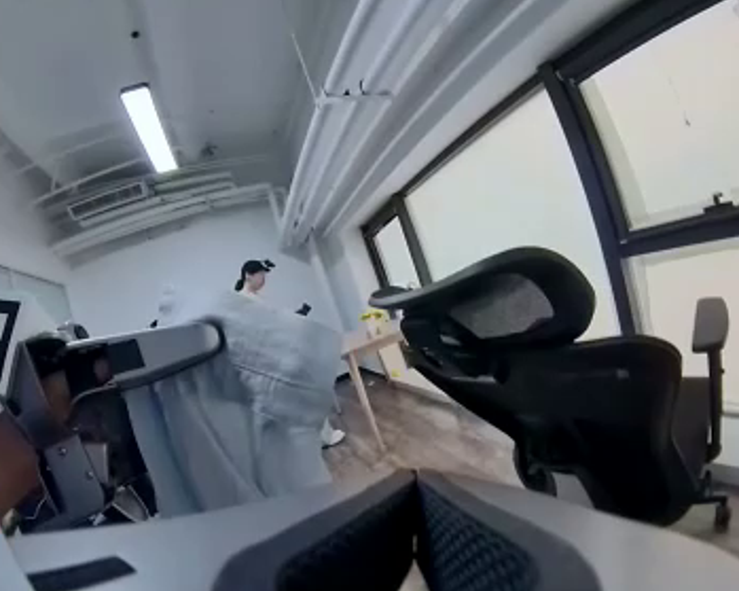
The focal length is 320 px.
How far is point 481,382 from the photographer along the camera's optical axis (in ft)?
1.371

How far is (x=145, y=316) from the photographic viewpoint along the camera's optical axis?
3.550m

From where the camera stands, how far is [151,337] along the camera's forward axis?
0.610ft

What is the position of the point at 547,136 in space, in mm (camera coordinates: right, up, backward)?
(842, 794, -1328)

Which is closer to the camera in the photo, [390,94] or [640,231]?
[640,231]

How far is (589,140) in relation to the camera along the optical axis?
1.097 m

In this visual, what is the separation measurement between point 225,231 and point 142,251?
41.98 inches

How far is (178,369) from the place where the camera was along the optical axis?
0.645 ft

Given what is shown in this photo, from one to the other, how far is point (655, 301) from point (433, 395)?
191.0 cm

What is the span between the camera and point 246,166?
152.35 inches

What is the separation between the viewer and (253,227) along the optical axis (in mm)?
4142

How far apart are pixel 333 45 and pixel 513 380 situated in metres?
2.664

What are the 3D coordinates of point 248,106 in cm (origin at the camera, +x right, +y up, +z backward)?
(-128.3, 194.7, -303.8)

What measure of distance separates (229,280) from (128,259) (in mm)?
1322

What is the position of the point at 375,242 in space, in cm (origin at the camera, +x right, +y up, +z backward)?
(6.4, 57.7, -345.9)

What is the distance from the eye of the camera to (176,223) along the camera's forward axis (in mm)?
3839

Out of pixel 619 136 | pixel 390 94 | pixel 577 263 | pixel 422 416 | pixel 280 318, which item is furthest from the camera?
pixel 422 416

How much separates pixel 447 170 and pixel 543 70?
0.989 meters

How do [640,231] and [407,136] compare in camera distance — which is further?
[407,136]

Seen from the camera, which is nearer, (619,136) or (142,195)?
(619,136)

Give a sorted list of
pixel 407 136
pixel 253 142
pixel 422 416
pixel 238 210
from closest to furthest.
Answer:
pixel 407 136, pixel 422 416, pixel 253 142, pixel 238 210

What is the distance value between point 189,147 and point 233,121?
59.9 centimetres

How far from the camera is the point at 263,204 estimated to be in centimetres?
422.5
